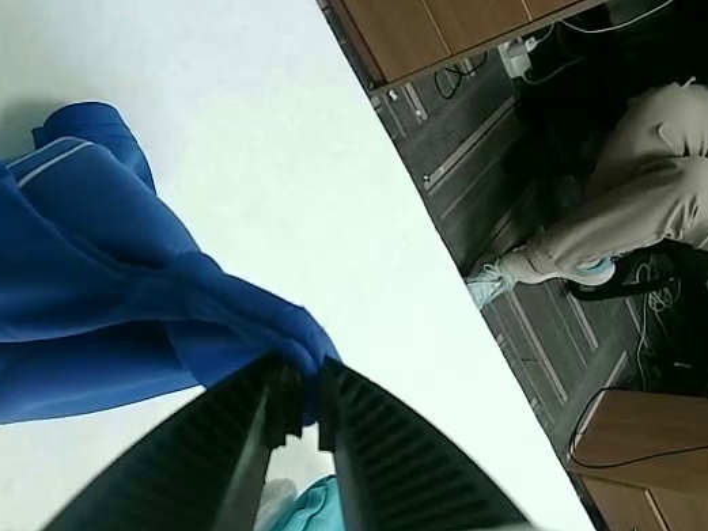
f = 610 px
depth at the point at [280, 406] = 13cm
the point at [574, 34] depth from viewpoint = 168cm
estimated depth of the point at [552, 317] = 175cm
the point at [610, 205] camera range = 128cm
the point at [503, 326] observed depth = 162cm
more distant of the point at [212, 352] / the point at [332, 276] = the point at [332, 276]
